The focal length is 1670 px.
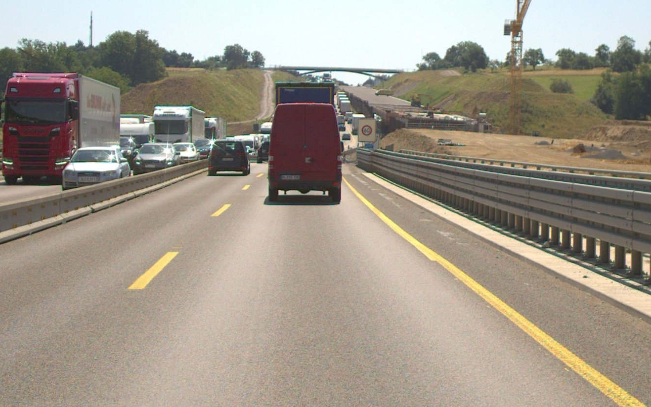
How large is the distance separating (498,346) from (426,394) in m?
2.56

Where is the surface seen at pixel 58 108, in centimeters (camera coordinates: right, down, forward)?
(-997, -353, 6261)

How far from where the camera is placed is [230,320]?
14.9m

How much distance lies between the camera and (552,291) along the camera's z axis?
1799 centimetres

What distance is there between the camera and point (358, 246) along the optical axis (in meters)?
25.8

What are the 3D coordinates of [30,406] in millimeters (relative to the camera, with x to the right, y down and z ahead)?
(-1722, 1177, 9821)

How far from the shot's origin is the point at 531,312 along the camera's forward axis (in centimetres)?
1572

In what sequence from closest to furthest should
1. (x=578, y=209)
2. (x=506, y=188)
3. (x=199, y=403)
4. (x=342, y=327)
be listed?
(x=199, y=403) < (x=342, y=327) < (x=578, y=209) < (x=506, y=188)

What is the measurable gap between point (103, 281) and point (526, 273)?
515 cm

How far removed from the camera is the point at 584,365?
39.1 feet

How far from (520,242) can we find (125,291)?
31.6 feet

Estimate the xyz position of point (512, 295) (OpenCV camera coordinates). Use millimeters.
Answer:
(1953, 957, 17469)

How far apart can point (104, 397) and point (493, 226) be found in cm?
2054

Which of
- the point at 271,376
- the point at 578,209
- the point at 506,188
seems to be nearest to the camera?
the point at 271,376

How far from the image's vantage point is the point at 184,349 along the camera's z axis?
12.7 m

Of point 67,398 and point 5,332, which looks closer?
point 67,398

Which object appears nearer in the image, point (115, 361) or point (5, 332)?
point (115, 361)

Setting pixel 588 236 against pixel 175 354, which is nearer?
pixel 175 354

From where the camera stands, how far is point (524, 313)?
1560cm

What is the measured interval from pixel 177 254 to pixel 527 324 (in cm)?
946

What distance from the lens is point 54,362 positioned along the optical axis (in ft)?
39.0

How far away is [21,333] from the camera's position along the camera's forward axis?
13.5m

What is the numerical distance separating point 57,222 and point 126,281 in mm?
11234
